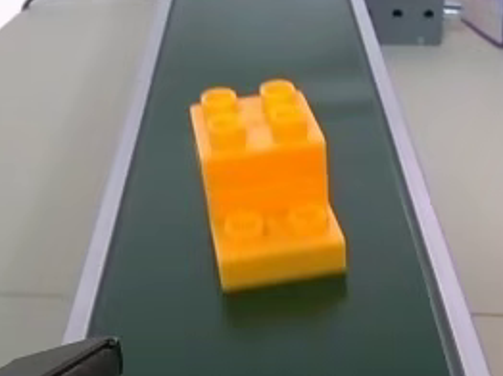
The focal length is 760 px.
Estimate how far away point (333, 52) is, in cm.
30.6
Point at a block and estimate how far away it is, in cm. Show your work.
Pixel: (263, 183)
Edges: (205, 194), (326, 173)
Apparent size = sqrt((326 - 205)^2 + (194 - 173)^2) = 123 px
Real size ≈ 3.1 cm
Depth = focal length * real size / apparent size = 760 * 3.1 / 123 = 19.2 cm
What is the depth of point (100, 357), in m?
0.097
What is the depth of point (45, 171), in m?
0.390
